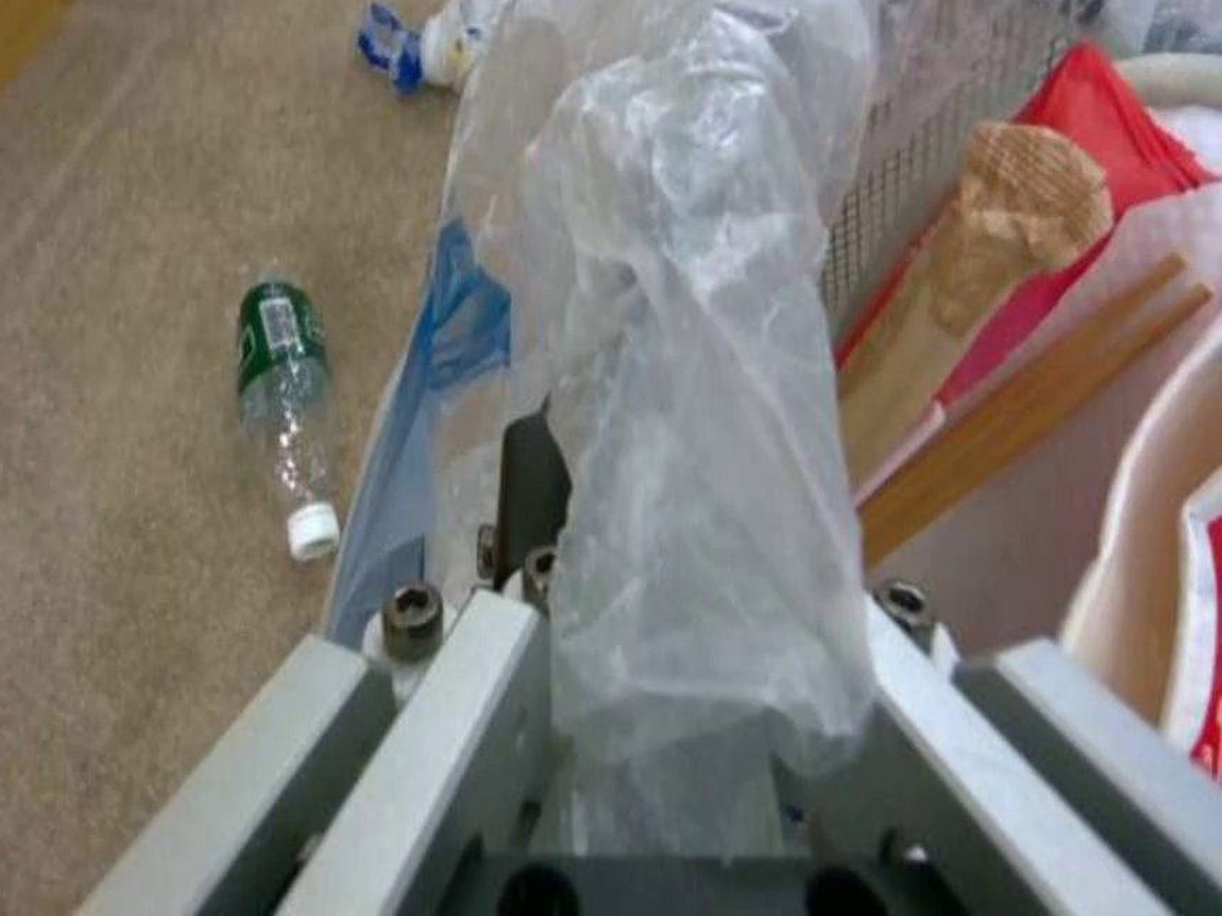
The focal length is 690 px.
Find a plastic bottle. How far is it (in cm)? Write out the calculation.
Location: (281, 417)
Endpoints: (243, 423), (331, 419)
Apparent span = √((331 − 243)² + (423 − 419)²) = 88 px
True span ≈ 5.5 cm
Distance = focal length × true span / apparent span = 690 × 5.5 / 88 = 43.1 cm
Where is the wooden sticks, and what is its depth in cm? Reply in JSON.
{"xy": [1025, 410], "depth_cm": 13.9}
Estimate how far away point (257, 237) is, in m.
0.55
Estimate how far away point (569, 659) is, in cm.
8.5
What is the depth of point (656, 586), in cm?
8.4
